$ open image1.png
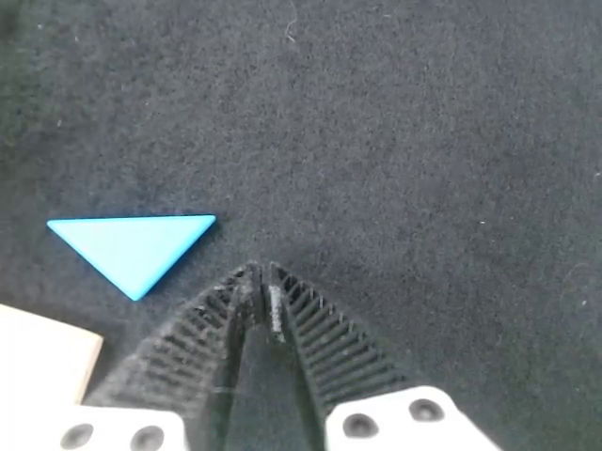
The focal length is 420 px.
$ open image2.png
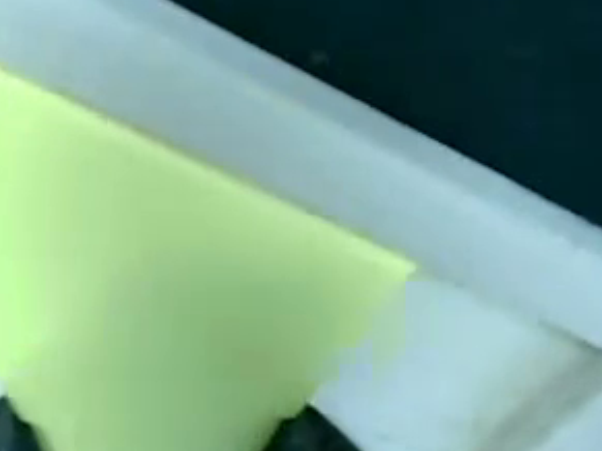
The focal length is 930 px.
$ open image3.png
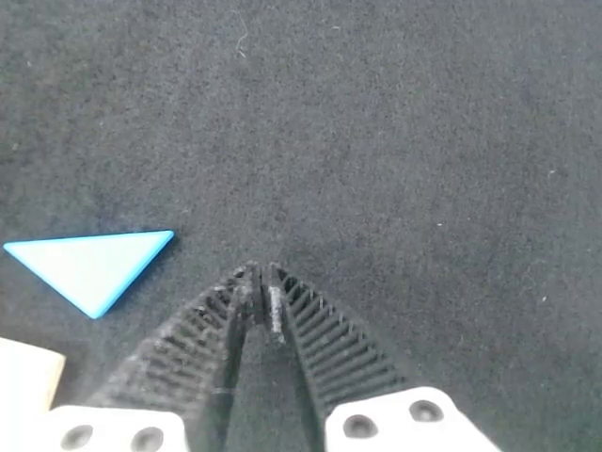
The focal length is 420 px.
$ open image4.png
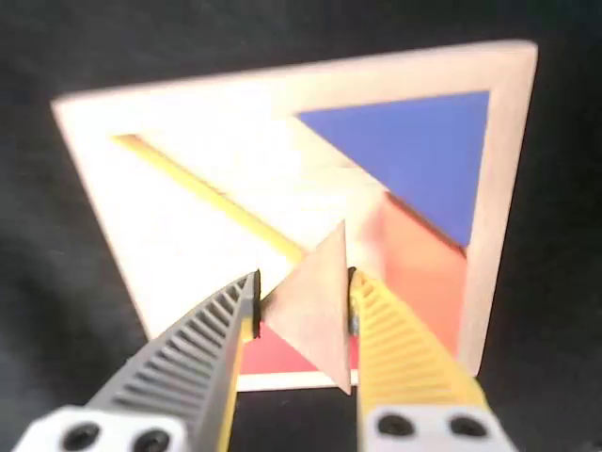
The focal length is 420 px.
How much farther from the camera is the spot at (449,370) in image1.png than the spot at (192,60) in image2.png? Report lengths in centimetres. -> 5 cm
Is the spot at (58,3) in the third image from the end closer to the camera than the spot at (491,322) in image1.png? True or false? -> true
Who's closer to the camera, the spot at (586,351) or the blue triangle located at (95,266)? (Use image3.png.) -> the blue triangle located at (95,266)
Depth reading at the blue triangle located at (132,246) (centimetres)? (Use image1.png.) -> 13 cm
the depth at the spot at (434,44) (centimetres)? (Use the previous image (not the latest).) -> 16 cm
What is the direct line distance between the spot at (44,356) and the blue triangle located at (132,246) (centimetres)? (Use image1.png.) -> 4 cm
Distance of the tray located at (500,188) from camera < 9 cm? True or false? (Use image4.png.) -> false
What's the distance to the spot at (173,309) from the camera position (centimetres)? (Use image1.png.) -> 13 cm
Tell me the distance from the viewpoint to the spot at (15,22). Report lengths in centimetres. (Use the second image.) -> 10 cm
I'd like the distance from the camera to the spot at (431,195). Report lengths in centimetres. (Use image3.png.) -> 16 cm
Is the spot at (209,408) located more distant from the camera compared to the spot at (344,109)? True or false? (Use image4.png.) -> false
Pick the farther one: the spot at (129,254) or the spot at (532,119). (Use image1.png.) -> the spot at (532,119)
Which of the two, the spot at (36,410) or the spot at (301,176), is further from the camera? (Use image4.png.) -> the spot at (36,410)
